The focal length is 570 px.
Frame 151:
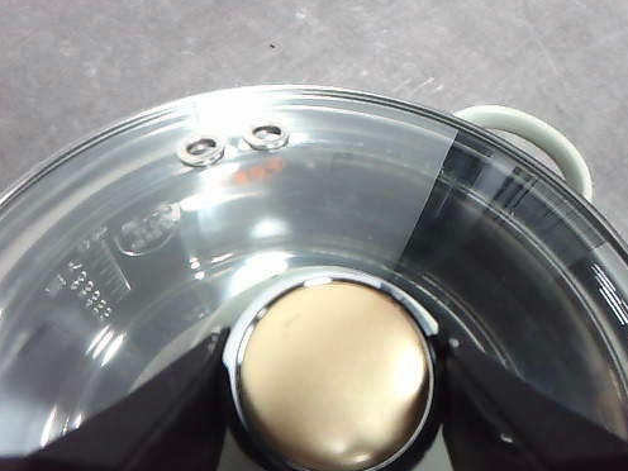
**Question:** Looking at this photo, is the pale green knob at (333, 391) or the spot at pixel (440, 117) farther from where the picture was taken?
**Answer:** The spot at pixel (440, 117) is more distant.

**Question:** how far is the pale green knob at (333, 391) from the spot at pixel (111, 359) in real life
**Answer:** The distance is about 0.124 m.

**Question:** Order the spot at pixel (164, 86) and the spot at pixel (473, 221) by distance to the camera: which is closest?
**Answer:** The spot at pixel (473, 221) is closer to the camera.

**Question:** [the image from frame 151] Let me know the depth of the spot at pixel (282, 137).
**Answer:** 0.214 m.

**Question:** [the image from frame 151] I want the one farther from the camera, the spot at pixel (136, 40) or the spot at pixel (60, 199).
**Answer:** The spot at pixel (136, 40).

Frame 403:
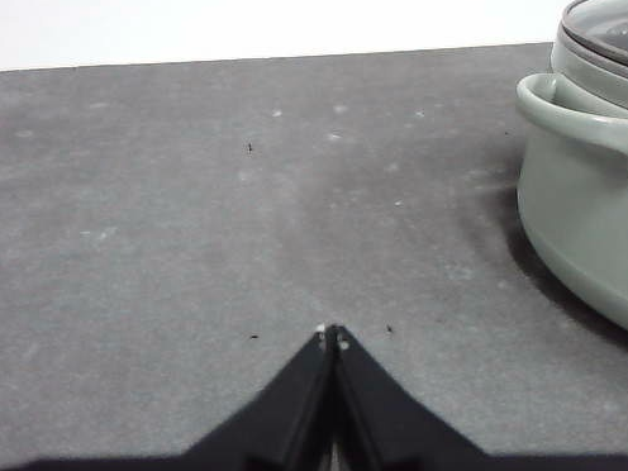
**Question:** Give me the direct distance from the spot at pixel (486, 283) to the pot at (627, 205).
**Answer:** Best guess: 0.102 m.

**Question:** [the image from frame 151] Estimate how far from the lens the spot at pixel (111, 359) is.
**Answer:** Maybe 0.205 m.

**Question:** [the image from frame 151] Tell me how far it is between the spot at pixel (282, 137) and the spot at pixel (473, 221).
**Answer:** About 0.079 m, straight-line.

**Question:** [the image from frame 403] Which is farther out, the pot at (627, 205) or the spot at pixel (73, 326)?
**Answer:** The spot at pixel (73, 326) is further.

